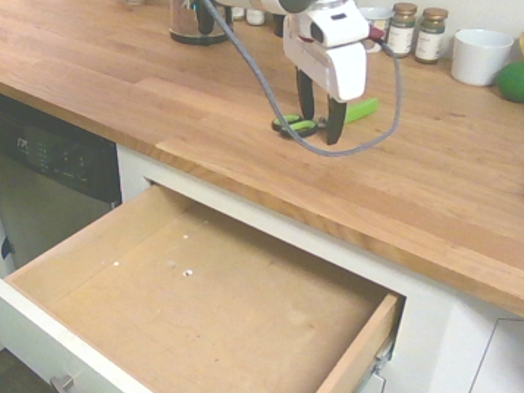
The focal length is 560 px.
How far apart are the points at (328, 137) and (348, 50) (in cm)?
15.7
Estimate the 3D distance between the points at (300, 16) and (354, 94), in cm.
12.8
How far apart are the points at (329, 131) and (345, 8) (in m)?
0.18
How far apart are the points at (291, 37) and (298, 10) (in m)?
0.20
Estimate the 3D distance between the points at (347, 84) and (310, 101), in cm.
16.7
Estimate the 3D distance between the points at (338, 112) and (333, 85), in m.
0.06
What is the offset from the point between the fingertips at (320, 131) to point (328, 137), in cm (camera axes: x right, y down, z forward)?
0.1, 1.2, -4.7
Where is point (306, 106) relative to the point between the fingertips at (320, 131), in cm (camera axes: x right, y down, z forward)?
-2.0, -4.2, 1.7
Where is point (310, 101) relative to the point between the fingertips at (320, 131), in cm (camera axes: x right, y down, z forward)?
-1.3, -4.9, 1.5
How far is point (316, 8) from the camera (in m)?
0.74
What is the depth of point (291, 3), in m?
0.67
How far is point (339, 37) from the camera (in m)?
0.72
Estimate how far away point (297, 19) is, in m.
0.77
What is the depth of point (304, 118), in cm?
92.5
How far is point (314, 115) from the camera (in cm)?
92.8
